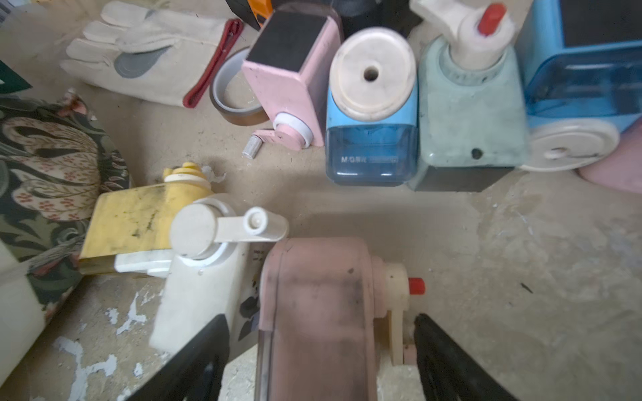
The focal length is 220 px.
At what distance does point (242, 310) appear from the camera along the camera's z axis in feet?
0.414

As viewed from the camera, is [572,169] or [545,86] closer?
[545,86]

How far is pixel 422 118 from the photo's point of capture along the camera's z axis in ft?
0.436

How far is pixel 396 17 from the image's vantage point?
0.620 feet

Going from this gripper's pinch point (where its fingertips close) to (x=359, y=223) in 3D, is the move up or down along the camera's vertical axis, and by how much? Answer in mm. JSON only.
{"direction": "up", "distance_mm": 33}

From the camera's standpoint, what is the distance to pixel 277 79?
0.147 meters

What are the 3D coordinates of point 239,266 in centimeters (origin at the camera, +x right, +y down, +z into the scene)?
(-4.3, 3.4, 12.2)

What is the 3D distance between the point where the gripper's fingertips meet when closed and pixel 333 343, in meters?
0.020

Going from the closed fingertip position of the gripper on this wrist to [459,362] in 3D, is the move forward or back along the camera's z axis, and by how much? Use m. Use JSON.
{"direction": "back", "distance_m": 0.028}

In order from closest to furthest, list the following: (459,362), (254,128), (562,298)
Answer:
(459,362) < (562,298) < (254,128)

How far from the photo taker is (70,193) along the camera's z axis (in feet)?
0.562

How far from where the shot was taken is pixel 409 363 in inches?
5.23

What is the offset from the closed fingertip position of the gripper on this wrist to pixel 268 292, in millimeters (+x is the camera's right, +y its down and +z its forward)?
(-28, -4, 26)

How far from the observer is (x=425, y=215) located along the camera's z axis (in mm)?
172

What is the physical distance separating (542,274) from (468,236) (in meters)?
0.046

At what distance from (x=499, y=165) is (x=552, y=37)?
0.060 m

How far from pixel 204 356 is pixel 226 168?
0.565 ft

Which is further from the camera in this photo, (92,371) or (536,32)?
(92,371)

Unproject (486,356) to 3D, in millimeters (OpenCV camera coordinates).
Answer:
(103, 90, 138)

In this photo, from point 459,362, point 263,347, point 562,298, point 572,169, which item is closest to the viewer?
point 459,362

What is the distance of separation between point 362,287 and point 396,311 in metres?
0.033

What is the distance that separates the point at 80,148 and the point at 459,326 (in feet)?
1.031

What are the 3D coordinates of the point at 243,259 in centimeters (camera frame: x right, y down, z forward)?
(-4.2, 3.1, 12.4)

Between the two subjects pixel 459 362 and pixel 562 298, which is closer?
pixel 459 362

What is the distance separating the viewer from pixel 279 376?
0.107m

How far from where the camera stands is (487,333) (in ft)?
0.466

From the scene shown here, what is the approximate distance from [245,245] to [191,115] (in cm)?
20.0
